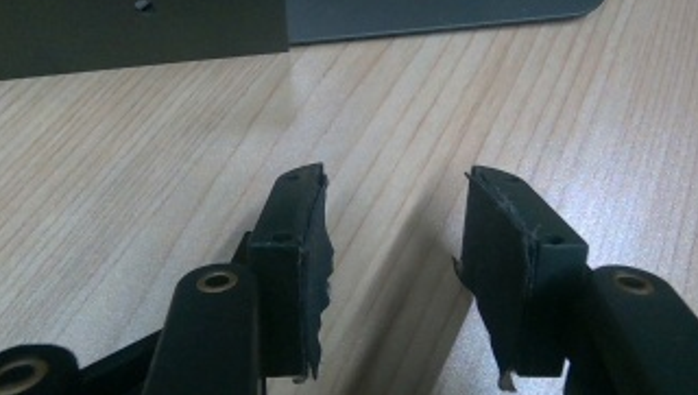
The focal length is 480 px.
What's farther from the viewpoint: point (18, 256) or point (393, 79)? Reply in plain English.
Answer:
Given point (18, 256) and point (393, 79), the farther one from the lens is point (393, 79).
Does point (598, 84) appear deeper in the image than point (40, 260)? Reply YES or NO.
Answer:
YES
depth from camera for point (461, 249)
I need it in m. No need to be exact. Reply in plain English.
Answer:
The range from the camera to point (461, 249) is 0.11 m.
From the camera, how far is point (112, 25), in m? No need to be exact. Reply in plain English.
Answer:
From the viewpoint of this photo, point (112, 25) is 0.11 m away.
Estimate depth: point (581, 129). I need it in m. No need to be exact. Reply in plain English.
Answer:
Point (581, 129) appears at a camera distance of 0.13 m.
